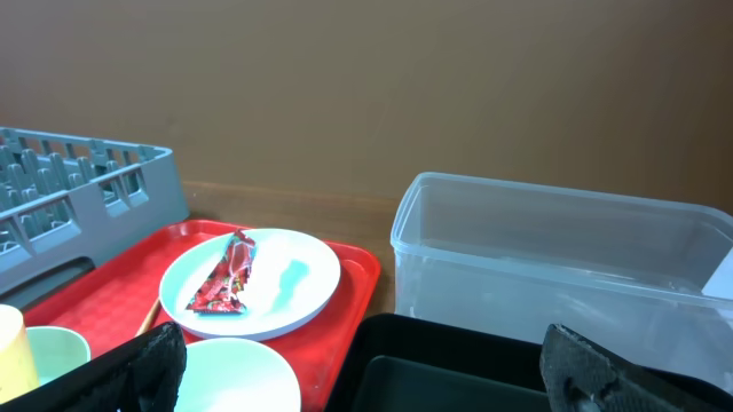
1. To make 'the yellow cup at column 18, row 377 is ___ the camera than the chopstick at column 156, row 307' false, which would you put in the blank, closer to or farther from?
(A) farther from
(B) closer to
(A)
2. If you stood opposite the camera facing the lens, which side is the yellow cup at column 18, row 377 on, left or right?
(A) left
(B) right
(B)
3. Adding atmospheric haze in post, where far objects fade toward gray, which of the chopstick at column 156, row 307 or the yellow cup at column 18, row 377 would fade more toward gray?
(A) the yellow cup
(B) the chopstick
(B)
